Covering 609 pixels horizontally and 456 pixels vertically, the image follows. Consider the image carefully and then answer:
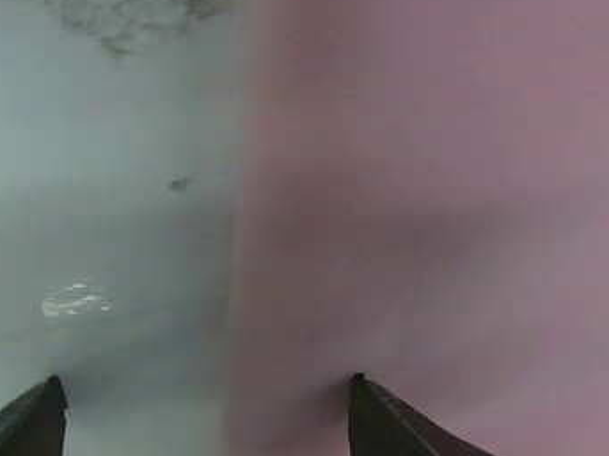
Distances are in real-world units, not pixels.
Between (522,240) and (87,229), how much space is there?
0.092 metres

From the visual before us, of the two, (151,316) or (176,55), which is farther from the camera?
(151,316)

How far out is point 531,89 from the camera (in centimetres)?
14.1

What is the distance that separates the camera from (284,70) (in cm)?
12.4

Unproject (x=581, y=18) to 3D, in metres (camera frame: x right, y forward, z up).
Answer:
(0.049, 0.137, 0.037)

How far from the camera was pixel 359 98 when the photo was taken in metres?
0.130

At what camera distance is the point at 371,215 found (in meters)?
0.143

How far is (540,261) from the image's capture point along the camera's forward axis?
162 mm

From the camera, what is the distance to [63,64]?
4.52 inches

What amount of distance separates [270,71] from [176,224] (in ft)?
0.112

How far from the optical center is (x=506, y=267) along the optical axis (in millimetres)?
160

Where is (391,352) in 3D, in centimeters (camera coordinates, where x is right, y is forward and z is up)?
(2.0, 16.2, -2.9)

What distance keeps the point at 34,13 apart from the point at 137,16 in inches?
0.65

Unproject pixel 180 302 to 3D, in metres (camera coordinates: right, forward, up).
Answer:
(-0.026, 0.143, -0.016)

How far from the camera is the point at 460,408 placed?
0.178 metres

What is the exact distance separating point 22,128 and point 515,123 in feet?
0.304

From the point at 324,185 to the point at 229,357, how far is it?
4.6 cm

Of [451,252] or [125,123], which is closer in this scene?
[125,123]

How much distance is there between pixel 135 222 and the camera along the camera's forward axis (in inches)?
5.20

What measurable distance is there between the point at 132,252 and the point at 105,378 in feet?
0.104

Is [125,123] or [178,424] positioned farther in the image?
[178,424]
